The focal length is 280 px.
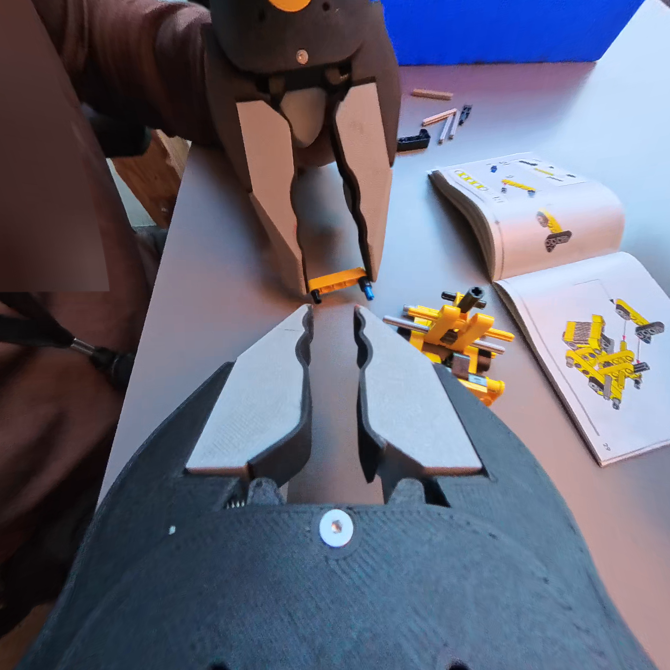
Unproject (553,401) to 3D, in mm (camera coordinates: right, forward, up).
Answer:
(127, 163, -38)

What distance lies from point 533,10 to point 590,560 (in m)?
0.447

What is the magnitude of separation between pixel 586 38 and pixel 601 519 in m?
0.452

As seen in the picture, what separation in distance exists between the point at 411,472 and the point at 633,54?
547 mm

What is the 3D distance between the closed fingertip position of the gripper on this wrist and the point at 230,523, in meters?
0.115

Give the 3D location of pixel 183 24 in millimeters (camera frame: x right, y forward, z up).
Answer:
(-113, 210, 232)

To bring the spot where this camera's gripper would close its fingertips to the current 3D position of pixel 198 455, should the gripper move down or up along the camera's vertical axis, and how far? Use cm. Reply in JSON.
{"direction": "down", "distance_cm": 4.2}

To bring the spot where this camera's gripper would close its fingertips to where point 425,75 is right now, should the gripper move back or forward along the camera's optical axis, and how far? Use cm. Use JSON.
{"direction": "forward", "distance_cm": 15.5}

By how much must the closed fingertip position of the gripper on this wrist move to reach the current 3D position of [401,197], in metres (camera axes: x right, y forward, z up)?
(0.055, 0.078, 0.099)

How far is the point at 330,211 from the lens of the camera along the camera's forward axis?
0.740ft

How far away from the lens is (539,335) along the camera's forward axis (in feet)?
0.575

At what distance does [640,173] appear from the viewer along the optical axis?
0.241m

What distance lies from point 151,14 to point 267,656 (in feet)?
1.193

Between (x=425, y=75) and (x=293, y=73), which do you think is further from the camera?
(x=425, y=75)

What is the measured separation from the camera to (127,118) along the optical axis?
276 millimetres

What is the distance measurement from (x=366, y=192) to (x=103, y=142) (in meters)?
0.341

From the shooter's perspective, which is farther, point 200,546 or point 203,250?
point 203,250

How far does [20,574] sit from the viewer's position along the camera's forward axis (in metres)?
0.225

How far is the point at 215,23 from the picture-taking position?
0.128 meters

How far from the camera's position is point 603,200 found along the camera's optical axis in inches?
7.76

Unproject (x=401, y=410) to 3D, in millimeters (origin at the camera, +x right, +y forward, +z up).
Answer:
(18, 78, -21)

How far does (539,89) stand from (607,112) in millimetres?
68

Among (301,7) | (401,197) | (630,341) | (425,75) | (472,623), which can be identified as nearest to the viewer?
(472,623)

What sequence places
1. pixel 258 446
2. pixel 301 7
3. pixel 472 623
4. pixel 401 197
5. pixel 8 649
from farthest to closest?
pixel 8 649 → pixel 401 197 → pixel 301 7 → pixel 258 446 → pixel 472 623

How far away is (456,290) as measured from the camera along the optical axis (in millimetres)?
194

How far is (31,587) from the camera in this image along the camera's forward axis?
0.227 meters
